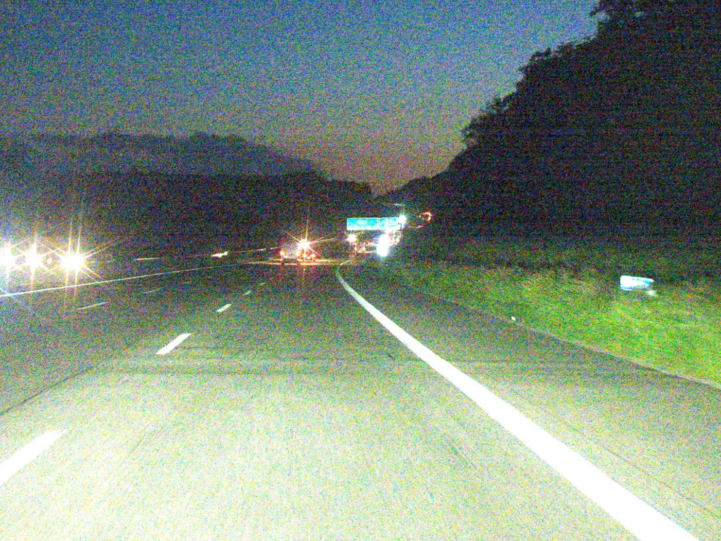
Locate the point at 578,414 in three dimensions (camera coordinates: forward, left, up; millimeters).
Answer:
(17021, -2092, -1376)

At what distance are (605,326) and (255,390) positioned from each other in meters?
12.6

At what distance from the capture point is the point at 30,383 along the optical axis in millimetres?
19710

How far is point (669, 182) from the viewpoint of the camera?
164 ft

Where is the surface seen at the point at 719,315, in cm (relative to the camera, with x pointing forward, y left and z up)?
(2261, -458, -57)

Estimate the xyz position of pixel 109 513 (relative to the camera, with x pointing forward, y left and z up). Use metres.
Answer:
(10.20, 1.45, -1.40)

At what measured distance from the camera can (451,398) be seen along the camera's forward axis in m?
18.4

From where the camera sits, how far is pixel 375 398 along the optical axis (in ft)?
60.6

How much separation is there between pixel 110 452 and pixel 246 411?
3576 mm

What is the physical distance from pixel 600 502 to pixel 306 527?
7.13 feet

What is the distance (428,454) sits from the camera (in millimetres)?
13644

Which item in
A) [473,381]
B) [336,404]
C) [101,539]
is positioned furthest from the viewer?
[473,381]

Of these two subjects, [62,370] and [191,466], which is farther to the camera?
[62,370]

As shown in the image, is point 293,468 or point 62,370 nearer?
point 293,468

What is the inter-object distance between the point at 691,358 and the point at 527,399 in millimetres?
5079

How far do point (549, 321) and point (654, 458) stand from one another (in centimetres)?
2371

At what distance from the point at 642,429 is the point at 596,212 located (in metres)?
45.7

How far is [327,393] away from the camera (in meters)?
18.6

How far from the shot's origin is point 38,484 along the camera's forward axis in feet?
37.4

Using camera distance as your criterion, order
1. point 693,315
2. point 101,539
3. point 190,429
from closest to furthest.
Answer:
point 101,539 → point 190,429 → point 693,315

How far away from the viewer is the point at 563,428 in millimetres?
15671

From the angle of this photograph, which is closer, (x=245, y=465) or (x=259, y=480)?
(x=259, y=480)

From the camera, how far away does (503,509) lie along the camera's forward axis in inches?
417
